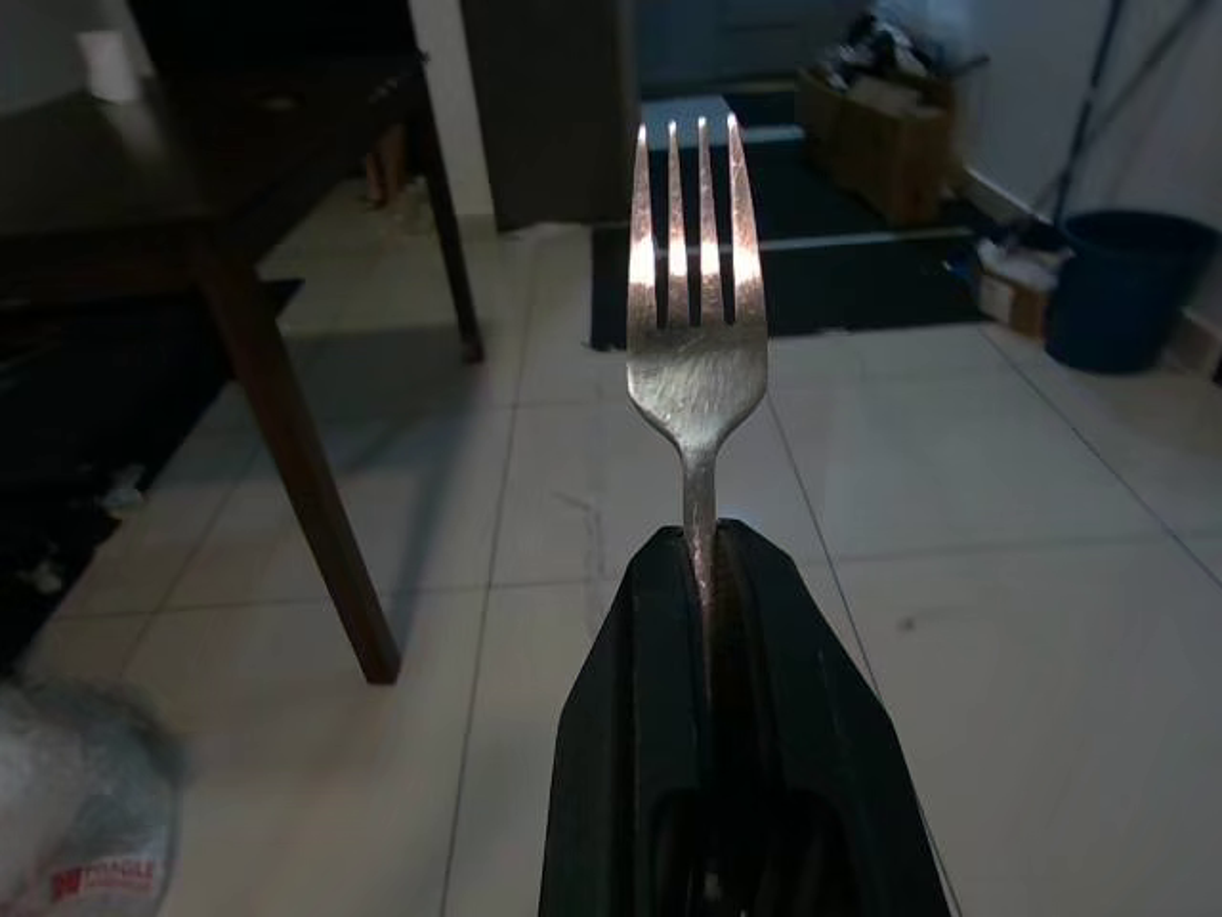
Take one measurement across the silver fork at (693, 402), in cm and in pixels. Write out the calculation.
True size ~ 2.0 cm
Opposite edges: (634, 402), (757, 402)
Size in the image = 757 - 634 = 123 px
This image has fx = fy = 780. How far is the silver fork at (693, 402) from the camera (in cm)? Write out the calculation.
Depth = focal length * true size / size in the image = 780 * 2.0 / 123 = 12.7 cm
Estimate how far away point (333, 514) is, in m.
0.92
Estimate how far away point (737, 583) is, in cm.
8.6
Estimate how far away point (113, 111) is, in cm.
120.7
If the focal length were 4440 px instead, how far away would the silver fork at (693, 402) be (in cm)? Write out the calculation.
Depth = focal length * true size / size in the image = 4440 * 2.0 / 123 = 72.2 cm
